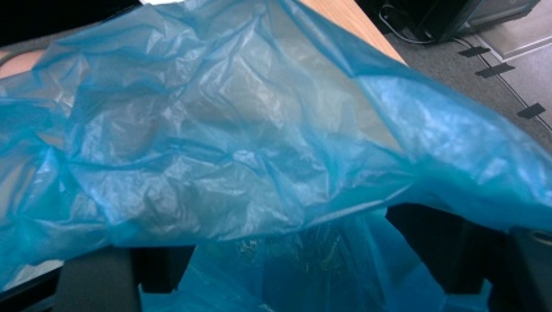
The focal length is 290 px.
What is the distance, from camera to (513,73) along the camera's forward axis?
1.384 meters

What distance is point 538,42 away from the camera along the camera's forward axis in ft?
4.917

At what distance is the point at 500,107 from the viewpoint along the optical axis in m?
1.284

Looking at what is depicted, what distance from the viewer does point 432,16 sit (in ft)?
4.129

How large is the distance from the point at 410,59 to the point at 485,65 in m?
0.395

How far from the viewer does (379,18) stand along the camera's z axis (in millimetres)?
1380

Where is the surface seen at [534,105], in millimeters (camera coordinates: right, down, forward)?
(1195, -236, 1308)

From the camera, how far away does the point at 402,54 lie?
4.448 feet

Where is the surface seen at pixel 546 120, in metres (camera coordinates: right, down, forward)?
(1.214, -0.159, 1.273)

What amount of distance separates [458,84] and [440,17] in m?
0.314

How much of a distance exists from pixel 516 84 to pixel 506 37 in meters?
0.319

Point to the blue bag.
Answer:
[260, 162]

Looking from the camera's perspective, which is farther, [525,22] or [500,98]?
[525,22]

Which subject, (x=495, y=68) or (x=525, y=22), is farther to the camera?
(x=525, y=22)

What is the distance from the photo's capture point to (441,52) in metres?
1.393

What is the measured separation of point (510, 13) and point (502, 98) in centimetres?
47.3

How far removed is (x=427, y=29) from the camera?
1.314 metres
